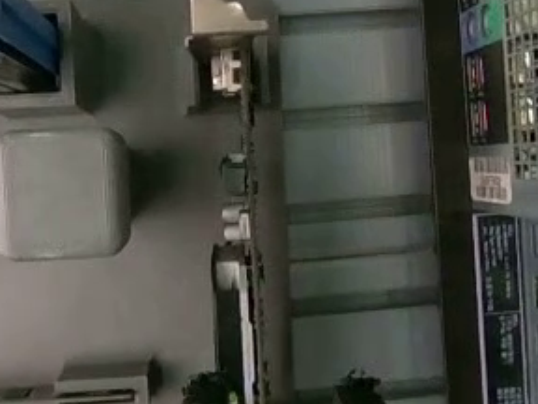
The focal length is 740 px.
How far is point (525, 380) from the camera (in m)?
0.30
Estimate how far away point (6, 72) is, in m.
0.22
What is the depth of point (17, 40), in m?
0.20
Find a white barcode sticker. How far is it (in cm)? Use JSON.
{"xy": [490, 169], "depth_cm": 27.4}
